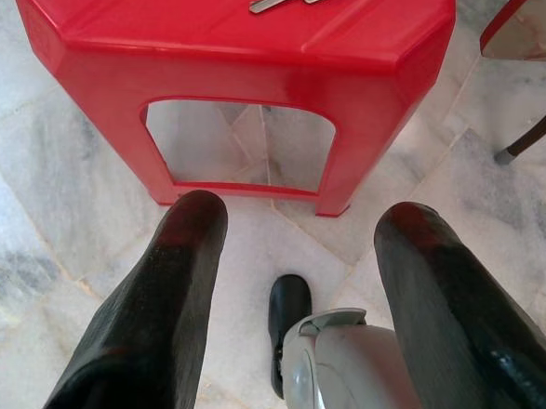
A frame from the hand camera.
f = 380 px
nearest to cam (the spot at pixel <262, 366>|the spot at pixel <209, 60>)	the spot at pixel <209, 60>
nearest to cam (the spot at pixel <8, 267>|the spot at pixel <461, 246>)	the spot at pixel <461, 246>
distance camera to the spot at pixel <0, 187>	64.7 centimeters
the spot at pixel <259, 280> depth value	63.6 centimeters
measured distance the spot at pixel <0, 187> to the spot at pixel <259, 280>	47.3 centimeters
